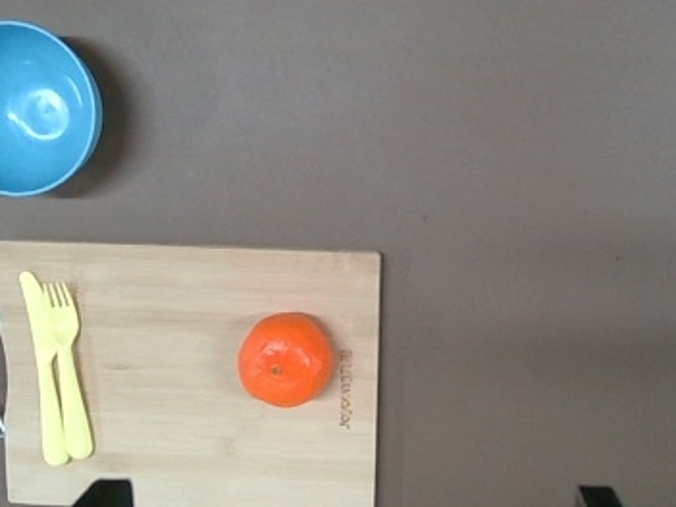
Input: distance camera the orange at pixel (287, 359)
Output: About 58.5 centimeters
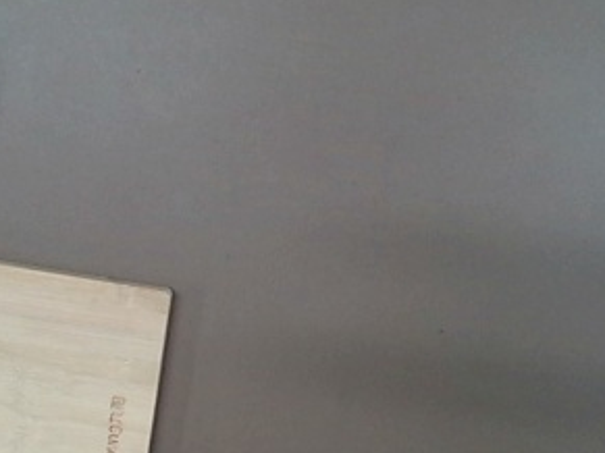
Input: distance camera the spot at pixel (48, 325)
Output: About 57.0 centimeters
